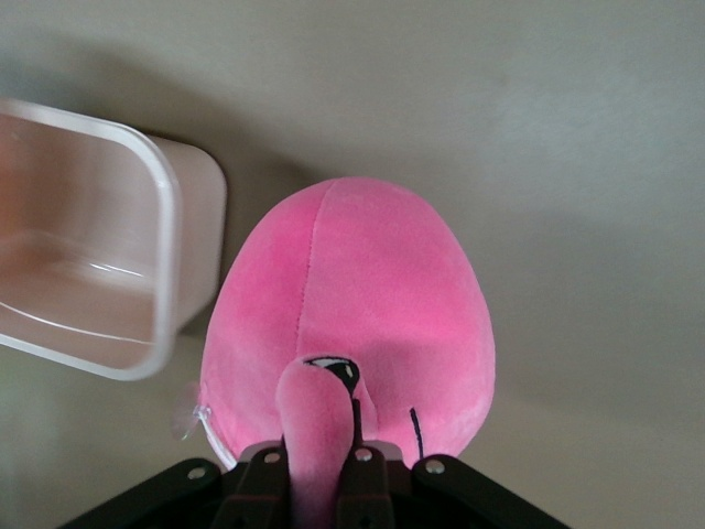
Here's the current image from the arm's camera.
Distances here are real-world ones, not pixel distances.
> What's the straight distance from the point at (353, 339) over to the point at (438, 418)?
~1.8 inches
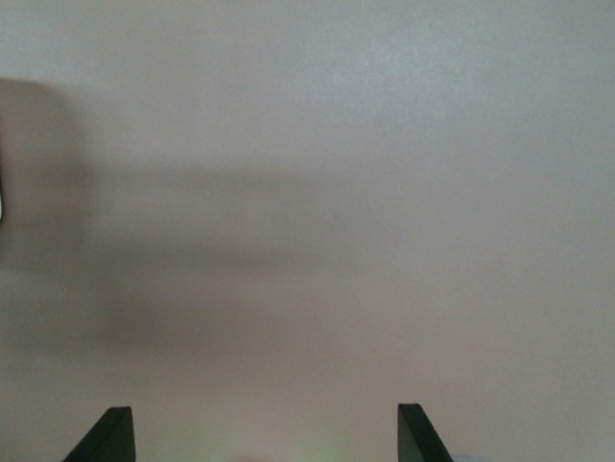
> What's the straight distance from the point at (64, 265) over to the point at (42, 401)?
~9.3 inches
